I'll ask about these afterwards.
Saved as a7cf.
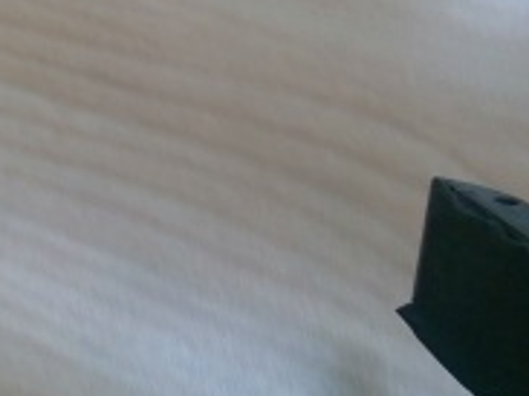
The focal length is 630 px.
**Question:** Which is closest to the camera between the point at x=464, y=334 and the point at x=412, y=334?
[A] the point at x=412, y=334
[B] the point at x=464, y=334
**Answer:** [B] the point at x=464, y=334

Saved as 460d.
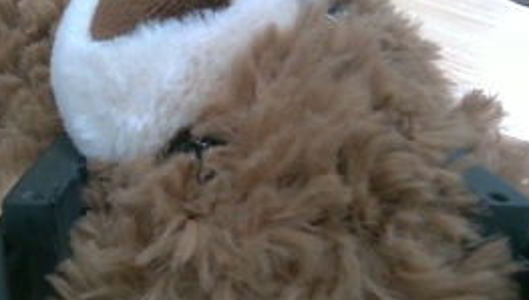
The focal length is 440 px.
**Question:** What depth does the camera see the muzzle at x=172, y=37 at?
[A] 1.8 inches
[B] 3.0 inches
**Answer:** [B] 3.0 inches

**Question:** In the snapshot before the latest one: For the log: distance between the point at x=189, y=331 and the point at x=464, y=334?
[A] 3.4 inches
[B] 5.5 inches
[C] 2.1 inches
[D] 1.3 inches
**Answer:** [C] 2.1 inches

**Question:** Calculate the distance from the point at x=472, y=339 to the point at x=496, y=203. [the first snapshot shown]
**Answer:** 0.7 inches

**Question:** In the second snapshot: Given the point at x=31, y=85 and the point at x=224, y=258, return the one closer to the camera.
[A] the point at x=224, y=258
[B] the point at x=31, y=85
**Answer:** [A] the point at x=224, y=258

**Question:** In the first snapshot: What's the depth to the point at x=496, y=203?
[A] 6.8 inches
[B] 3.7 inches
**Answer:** [B] 3.7 inches

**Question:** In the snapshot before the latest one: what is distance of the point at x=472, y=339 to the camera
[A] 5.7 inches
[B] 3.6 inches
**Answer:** [B] 3.6 inches

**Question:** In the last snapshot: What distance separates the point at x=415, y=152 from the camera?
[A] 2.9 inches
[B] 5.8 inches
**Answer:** [A] 2.9 inches

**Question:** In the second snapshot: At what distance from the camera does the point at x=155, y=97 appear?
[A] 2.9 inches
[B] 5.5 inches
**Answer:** [A] 2.9 inches

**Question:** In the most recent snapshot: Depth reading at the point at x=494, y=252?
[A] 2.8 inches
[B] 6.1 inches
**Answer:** [A] 2.8 inches

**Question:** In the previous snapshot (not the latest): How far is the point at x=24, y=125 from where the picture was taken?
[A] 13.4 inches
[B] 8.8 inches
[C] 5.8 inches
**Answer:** [C] 5.8 inches

